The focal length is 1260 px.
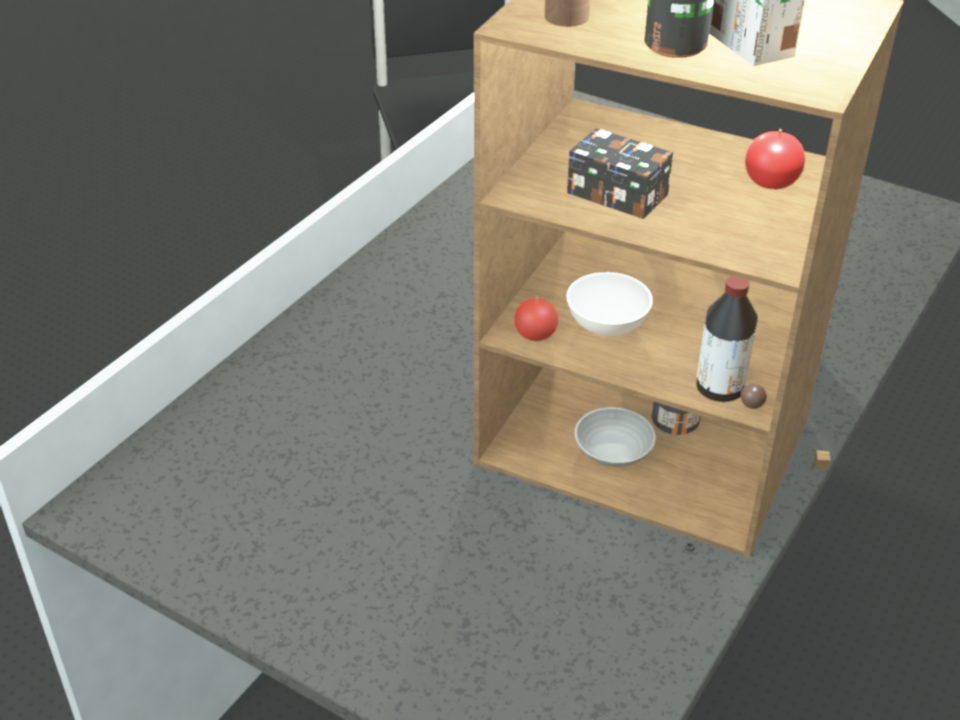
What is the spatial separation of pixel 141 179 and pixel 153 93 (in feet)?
1.958

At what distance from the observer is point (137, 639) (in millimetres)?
2204

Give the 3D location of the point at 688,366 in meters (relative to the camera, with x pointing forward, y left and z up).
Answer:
(1.747, -0.290, -0.009)

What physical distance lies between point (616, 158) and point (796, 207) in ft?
0.808

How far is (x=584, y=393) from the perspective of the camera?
6.748 feet

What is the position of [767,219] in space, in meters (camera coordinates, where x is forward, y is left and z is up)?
(1.608, -0.368, 0.180)

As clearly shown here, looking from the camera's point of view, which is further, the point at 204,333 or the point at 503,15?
the point at 204,333

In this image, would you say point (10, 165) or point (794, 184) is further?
point (10, 165)

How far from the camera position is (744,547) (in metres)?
1.801

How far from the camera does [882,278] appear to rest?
2319mm

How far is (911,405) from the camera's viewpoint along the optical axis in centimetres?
329.2

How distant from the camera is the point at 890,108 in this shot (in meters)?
4.521

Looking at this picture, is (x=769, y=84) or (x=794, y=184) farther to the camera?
(x=794, y=184)

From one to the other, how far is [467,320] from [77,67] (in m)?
3.111

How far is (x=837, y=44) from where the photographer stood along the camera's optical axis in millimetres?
1469

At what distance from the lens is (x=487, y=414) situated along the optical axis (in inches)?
75.17

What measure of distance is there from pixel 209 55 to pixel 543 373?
10.462 feet
